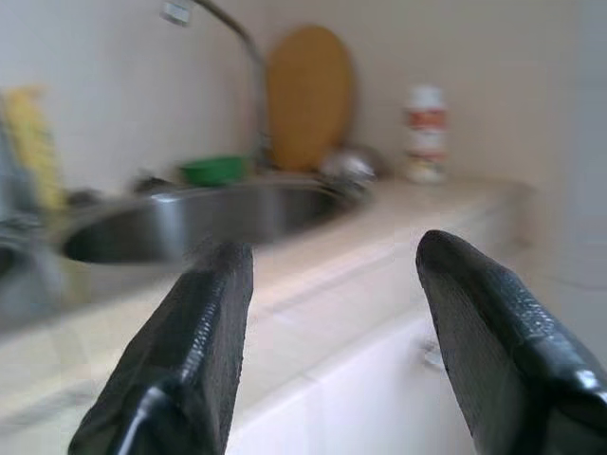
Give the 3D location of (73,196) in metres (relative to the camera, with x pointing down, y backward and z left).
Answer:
(-0.042, -0.614, 0.369)

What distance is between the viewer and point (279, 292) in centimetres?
25.6

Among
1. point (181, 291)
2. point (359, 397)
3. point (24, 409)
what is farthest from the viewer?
point (359, 397)

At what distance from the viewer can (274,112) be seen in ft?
2.671

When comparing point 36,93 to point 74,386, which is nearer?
point 74,386

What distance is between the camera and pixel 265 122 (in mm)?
810

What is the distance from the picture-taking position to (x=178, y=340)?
0.059 meters

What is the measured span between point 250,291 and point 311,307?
17.7 centimetres

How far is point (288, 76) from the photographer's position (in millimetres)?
795

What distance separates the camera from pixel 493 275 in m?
0.072

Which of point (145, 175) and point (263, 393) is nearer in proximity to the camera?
point (263, 393)

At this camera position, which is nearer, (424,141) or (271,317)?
(271,317)

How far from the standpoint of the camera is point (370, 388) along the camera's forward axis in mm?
339

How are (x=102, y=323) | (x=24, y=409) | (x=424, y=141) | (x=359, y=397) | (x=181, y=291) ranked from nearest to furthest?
(x=181, y=291) < (x=24, y=409) < (x=102, y=323) < (x=359, y=397) < (x=424, y=141)

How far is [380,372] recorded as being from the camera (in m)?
0.345

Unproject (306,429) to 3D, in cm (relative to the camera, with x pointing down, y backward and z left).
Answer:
(15.8, -29.3, -0.2)

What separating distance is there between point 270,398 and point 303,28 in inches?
28.66

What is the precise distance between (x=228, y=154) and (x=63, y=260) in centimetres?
50.0

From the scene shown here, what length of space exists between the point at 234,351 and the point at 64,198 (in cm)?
64.6

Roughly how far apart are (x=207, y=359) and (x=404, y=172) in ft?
2.079

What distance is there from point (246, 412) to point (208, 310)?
217mm

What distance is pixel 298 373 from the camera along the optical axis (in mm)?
277

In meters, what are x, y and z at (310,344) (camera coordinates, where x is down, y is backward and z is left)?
(0.089, -0.281, -0.005)
